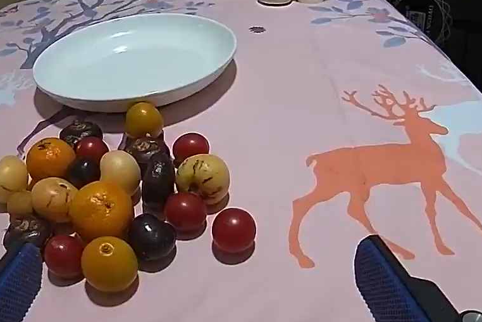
**Question:** What's the grasp width for the red tomato at 234,226? Use cm. A rough figure will do. Reply in plain English.
**Answer:** Close to 3 cm.

**Question:** Compare the depth of the red tomato at 234,226 and the white bowl at 154,57; which is closer to the camera? Reply in plain English.
**Answer:** I'd say the red tomato.

**Question:** Straight-line distance, the red tomato at 234,226 to the white bowl at 154,57? Use cm. A rough figure will do. Reply in plain English.
**Answer:** 32 cm or so.

